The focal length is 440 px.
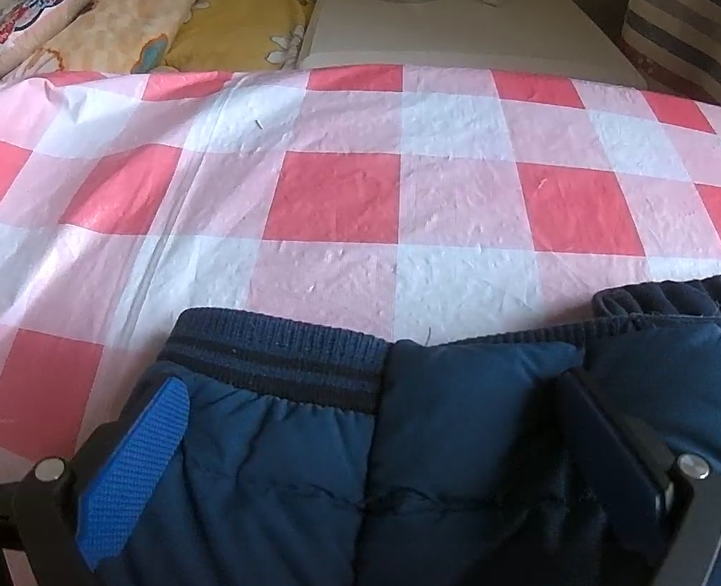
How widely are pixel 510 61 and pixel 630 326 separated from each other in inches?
20.82

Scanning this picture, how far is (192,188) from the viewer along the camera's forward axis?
0.645 ft

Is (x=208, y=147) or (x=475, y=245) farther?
(x=208, y=147)

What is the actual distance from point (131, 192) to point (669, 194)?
279 mm

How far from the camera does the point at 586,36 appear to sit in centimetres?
56.6

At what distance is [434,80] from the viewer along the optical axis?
24.0 cm

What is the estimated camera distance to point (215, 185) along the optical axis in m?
0.197

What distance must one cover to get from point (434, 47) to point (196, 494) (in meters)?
0.596

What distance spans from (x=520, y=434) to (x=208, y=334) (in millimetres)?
88

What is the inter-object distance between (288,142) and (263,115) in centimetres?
3.0

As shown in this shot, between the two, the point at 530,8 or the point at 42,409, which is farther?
the point at 530,8

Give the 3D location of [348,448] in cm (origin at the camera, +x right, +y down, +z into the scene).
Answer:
(-0.3, 3.7, 10.1)

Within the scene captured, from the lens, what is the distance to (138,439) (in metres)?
0.083

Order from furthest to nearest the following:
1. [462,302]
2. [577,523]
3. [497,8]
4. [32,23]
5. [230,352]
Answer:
[497,8] > [32,23] > [462,302] > [230,352] > [577,523]

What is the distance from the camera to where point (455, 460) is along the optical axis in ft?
0.314

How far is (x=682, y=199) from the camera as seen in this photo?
18.7cm

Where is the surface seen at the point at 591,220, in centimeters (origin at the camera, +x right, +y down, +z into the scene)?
(10.6, -3.2, 18.1)

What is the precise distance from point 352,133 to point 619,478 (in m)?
0.193

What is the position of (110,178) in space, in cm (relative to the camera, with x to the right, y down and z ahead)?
(-13.0, -5.6, 19.5)

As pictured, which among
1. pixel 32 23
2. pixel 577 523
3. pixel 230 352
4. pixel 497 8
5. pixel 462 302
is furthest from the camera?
pixel 497 8

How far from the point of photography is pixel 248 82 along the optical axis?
24.1 centimetres

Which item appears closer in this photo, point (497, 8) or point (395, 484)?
point (395, 484)

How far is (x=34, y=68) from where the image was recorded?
0.457 metres
